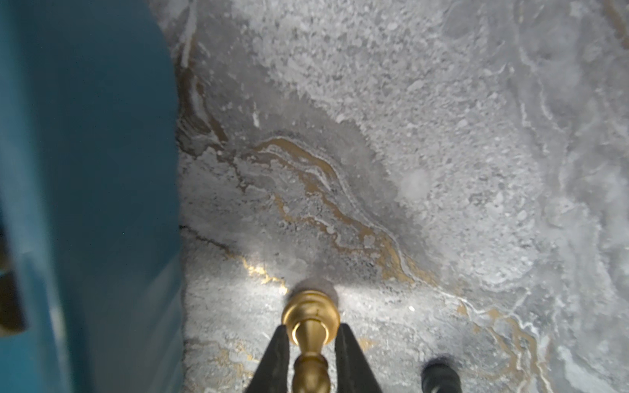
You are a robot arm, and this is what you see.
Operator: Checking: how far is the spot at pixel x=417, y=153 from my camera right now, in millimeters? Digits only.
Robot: 100
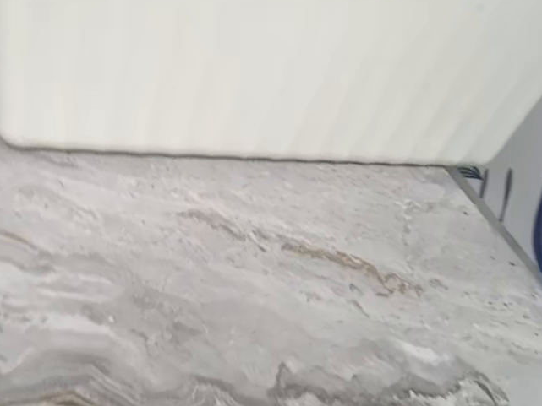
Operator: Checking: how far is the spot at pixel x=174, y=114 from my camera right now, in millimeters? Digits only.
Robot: 293
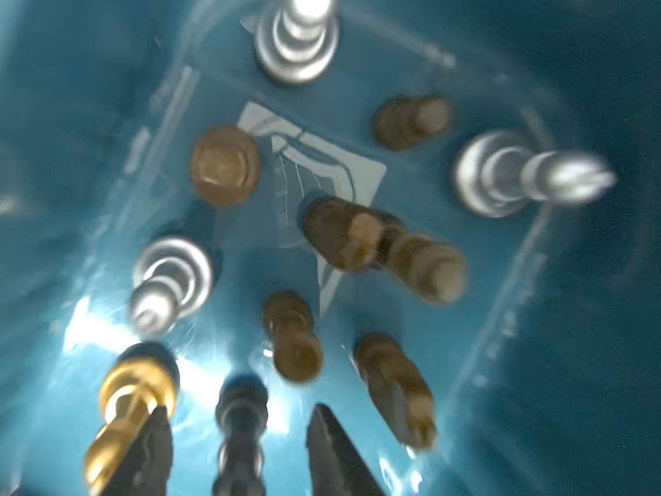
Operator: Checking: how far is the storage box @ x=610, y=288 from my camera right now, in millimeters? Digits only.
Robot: 138
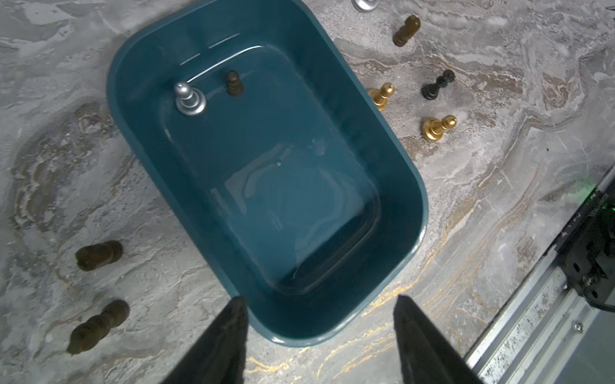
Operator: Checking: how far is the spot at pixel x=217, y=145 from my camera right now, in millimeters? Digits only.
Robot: 245
